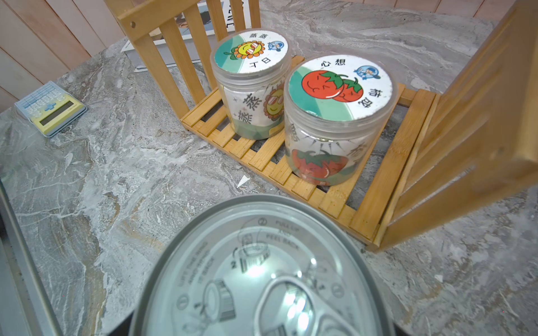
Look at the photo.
distance from camera to the sunflower-lidded jar at (251,57)	18.2 centimetres.
distance from camera to the tomato-lidded jar at (340,91)	14.3 centimetres.
width (the tomato-lidded jar at (340,91))	8.0 centimetres.
